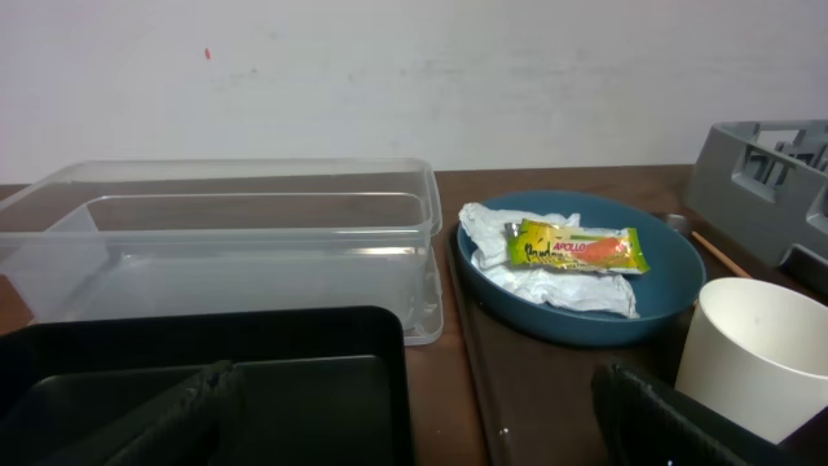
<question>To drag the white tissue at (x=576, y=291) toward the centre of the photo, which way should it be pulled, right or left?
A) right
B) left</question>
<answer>B) left</answer>
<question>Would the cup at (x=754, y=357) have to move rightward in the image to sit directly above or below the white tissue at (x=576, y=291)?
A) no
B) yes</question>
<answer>A) no</answer>
